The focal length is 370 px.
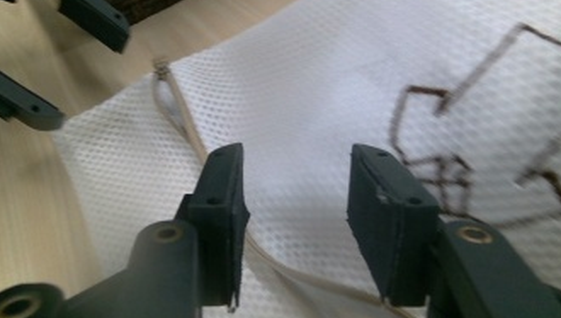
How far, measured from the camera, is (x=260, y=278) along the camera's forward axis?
157 millimetres

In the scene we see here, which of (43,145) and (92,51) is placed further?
(92,51)

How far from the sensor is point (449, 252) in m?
0.067

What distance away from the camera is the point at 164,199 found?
0.184 m

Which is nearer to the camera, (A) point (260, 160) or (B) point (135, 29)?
(A) point (260, 160)

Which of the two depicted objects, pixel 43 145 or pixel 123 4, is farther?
pixel 123 4

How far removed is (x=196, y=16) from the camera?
0.274m

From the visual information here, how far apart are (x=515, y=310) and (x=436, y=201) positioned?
0.025 m

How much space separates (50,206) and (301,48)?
0.525ft

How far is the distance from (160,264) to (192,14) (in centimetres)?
25.5

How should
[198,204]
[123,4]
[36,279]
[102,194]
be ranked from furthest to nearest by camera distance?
[123,4]
[102,194]
[36,279]
[198,204]

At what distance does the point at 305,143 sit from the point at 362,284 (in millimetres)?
68

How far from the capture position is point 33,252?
17.7 centimetres

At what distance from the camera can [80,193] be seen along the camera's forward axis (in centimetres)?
19.5

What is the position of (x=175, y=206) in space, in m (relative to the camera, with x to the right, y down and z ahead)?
(-0.051, 0.023, 0.180)

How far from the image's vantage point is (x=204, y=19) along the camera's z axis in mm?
271

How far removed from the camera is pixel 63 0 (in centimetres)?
18.9

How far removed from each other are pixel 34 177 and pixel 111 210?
2.32 inches

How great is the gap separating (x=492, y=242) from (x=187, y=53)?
22.8 centimetres

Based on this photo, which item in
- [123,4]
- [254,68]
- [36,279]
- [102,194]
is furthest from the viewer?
[123,4]

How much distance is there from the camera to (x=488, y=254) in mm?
64

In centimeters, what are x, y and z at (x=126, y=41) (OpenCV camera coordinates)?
(-8.4, -6.4, 19.6)

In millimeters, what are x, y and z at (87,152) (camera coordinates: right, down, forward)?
(-112, -4, 209)
